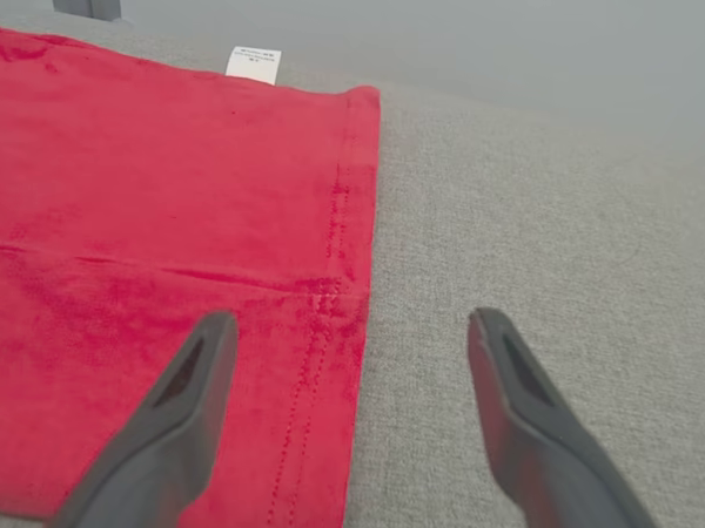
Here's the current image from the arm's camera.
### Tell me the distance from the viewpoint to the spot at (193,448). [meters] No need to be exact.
0.08 m

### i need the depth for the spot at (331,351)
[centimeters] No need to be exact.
18 cm

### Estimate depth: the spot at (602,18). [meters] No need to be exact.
0.58 m

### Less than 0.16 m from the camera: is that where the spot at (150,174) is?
no

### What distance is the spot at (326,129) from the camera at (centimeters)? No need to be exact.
27 cm

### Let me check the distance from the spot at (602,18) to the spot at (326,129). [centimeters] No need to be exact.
44 cm

